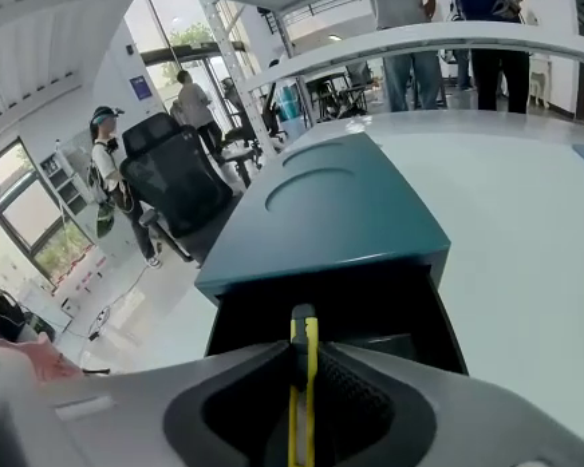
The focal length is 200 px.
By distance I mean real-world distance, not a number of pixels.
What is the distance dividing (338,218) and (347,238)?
20 mm

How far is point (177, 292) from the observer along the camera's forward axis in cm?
160.2

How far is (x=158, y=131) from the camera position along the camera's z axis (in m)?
1.003

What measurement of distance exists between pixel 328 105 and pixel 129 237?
152.10 inches

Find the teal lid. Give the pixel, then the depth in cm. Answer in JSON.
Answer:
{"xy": [331, 222], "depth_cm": 12.0}

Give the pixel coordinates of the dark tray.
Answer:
(385, 304)

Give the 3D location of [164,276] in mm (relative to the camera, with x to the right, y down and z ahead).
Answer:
(-1315, 425, 1867)

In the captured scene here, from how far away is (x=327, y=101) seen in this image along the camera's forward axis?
3.122 metres

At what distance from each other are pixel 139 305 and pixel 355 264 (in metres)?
2.295

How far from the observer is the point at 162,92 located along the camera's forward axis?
3.014 metres

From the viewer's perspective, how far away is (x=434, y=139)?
332 millimetres

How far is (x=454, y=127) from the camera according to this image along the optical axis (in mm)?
616

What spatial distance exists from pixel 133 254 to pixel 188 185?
2.331 metres

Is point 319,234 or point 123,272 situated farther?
point 123,272

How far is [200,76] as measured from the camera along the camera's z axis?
3.529 m

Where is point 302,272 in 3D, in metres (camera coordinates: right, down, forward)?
(0.005, 0.019, 0.098)

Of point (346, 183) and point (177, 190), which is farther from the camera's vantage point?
point (177, 190)

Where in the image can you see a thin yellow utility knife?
(303, 419)

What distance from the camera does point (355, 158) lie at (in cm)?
18.6

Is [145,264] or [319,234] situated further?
[145,264]
